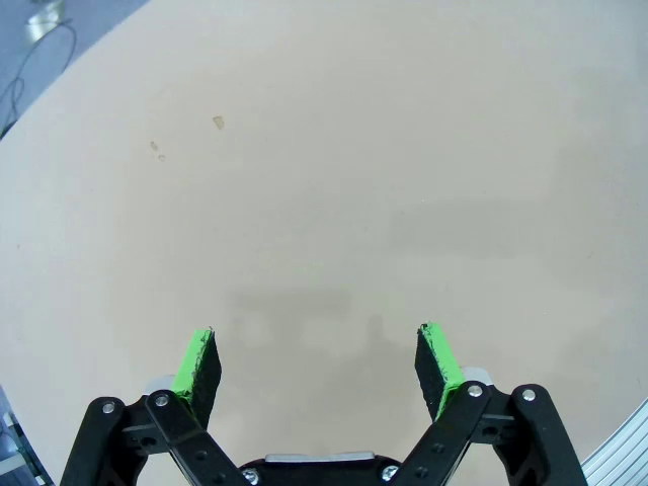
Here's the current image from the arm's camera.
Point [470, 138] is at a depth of 246 millimeters.
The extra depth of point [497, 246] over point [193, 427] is 157 millimeters.
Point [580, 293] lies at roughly 229 millimeters from the camera.
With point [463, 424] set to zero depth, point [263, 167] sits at 177 millimeters.
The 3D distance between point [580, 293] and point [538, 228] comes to 62 millimeters.
